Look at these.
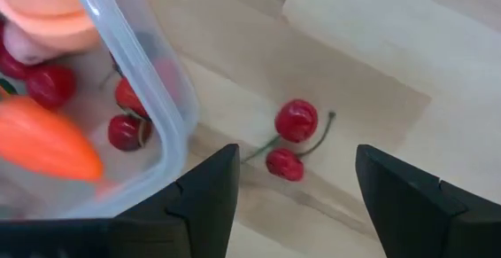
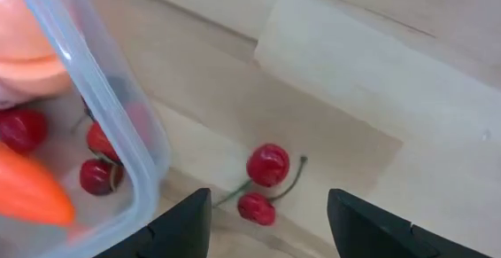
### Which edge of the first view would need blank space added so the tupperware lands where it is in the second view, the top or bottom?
Top

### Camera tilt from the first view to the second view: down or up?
Up

